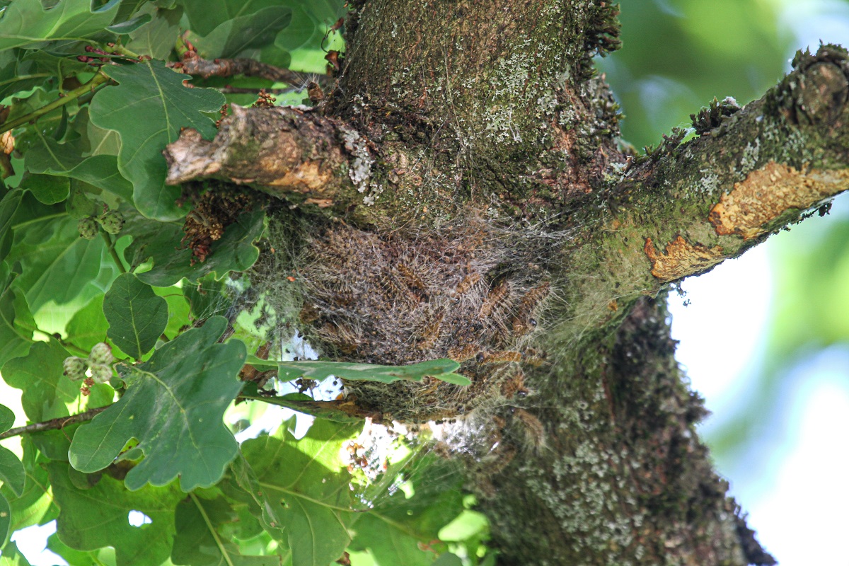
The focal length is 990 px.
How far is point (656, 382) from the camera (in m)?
0.63
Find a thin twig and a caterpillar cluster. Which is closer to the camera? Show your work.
Thin twig: pixel (240, 68), depth ≈ 60.3 cm
Caterpillar cluster: pixel (423, 310), depth ≈ 52.2 cm
Comparison: 52.2 < 60.3
Closer to the camera: caterpillar cluster
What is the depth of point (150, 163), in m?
0.45
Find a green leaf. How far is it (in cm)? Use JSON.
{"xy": [365, 371], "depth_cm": 44.8}
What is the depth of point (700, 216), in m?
0.46
